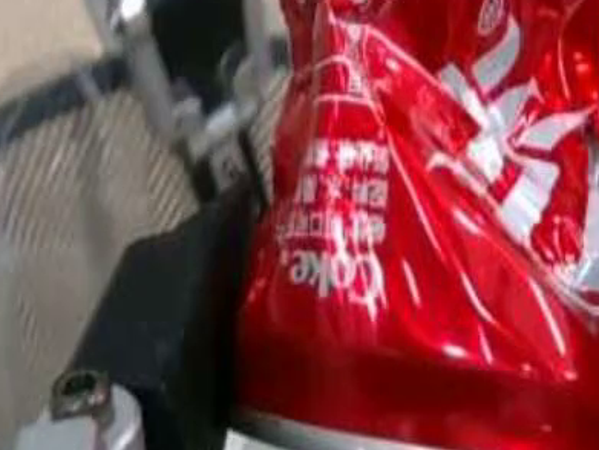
camera depth of the surface at (x=276, y=397): 10.0 cm
straight-line distance the surface at (x=51, y=166) to the surface at (x=276, y=397): 15.5 cm
the surface at (x=51, y=166) or the surface at (x=406, y=72) in front: The surface at (x=406, y=72)
the surface at (x=402, y=136) observed depth: 9.4 cm
Distance (the surface at (x=396, y=348), the surface at (x=311, y=372)): 1.1 cm
d(the surface at (x=406, y=72), the surface at (x=402, y=136)): 0.7 cm
camera range to the surface at (x=396, y=348): 9.0 cm
